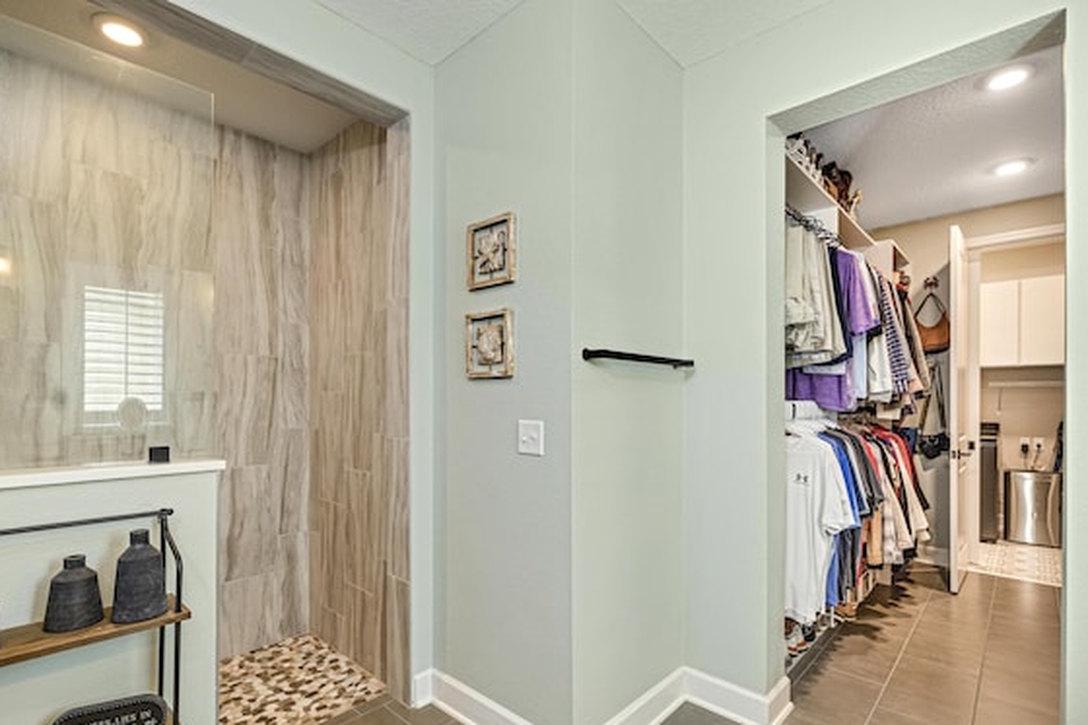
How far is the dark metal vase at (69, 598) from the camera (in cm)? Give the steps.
Edges: (73, 554), (73, 632)
True size ≈ 19.2 cm
Size in pixels = 632 - 554 = 78 px
Focal length ≈ 550 px
Distance from the camera = focal length × true size / size in pixels = 550 × 19.2 / 78 = 135.4 cm
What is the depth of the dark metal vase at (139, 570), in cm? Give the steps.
Edges: (139, 528), (139, 622)
True size ≈ 24.4 cm
Size in pixels = 622 - 528 = 94 px
Distance from the camera = focal length × true size / size in pixels = 550 × 24.4 / 94 = 142.8 cm
